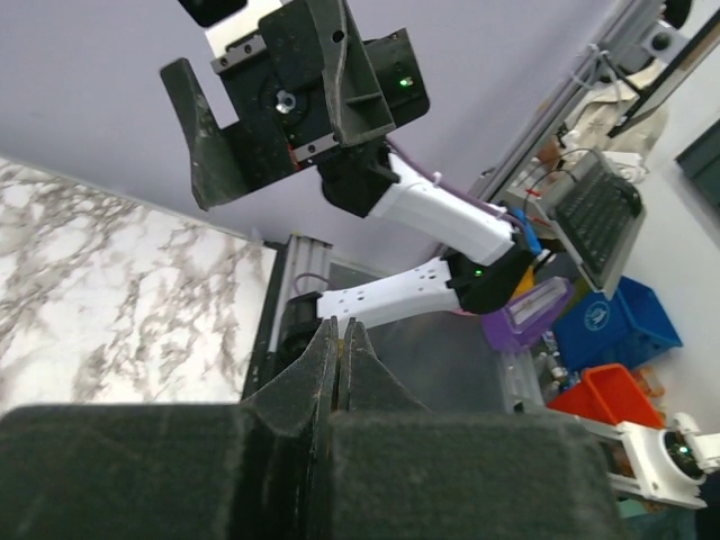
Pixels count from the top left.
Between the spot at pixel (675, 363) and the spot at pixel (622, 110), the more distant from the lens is the spot at pixel (675, 363).
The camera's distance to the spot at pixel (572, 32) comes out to 63.4 cm.
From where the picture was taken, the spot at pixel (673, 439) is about 87.2 cm away.
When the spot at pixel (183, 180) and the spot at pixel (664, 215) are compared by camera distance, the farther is the spot at pixel (664, 215).
